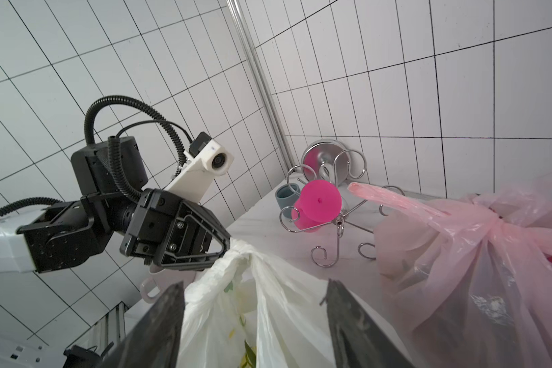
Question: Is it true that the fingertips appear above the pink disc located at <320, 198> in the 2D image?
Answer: No.

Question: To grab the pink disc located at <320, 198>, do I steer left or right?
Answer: Pretty sure it's right.

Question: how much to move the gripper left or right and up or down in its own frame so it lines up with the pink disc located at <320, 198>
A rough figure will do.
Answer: Move the gripper 12 centimeters right and 15 centimeters down.

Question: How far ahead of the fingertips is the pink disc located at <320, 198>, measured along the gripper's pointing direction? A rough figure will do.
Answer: It's 29 centimeters.

